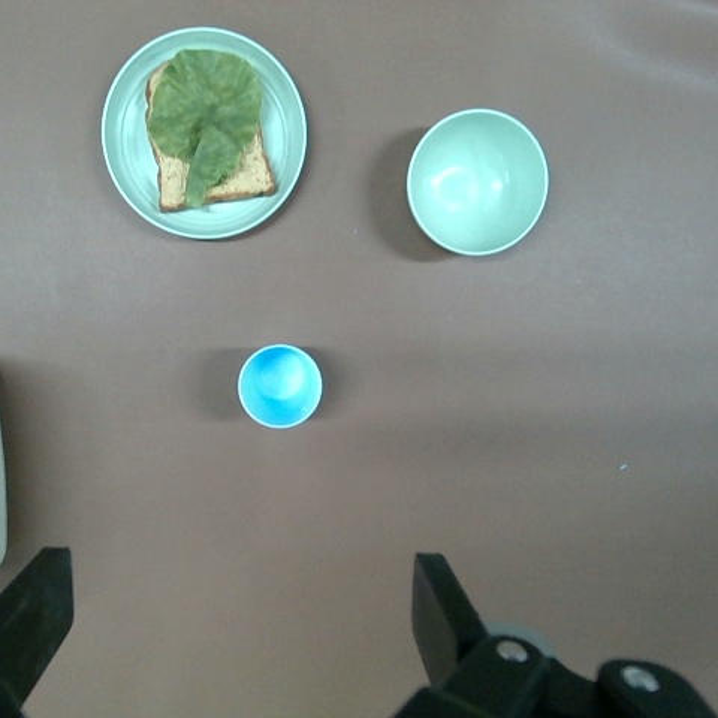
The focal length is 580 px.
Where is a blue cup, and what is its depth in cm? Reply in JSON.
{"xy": [280, 380], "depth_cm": 61.0}
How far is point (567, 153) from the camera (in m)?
0.595
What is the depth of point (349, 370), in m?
0.616
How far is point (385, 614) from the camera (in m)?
0.649
